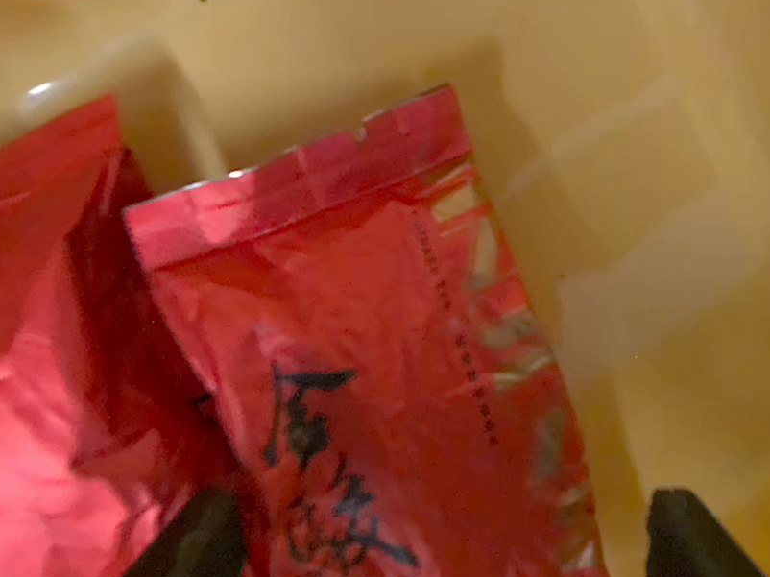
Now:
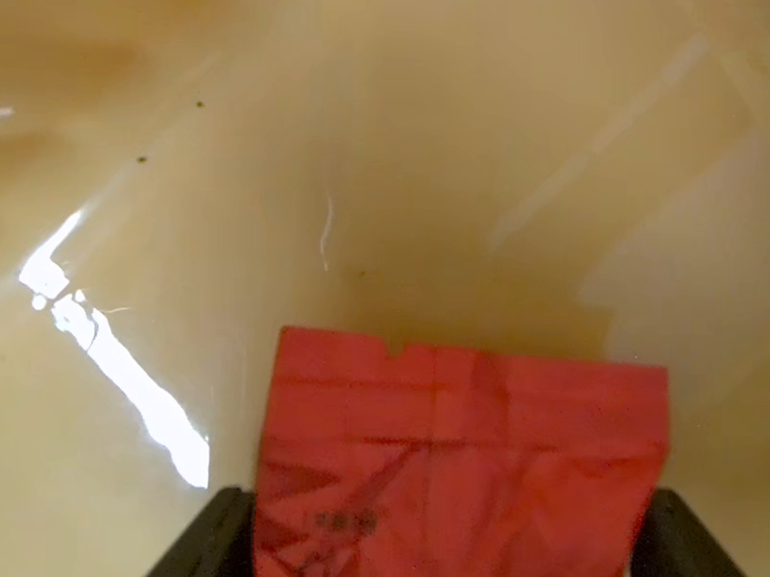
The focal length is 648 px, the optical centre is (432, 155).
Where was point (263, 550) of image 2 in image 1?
moved
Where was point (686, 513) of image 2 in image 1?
on the gripper
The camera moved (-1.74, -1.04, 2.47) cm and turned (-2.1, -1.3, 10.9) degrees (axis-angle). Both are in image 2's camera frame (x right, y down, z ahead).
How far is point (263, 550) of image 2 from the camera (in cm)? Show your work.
In image 1: it moved, so can't triangulate
Depth by eye ≈ 7.6 cm
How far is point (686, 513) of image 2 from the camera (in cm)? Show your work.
In image 1: it moves with the camera, so can't triangulate
Depth by eye ≈ 8.7 cm
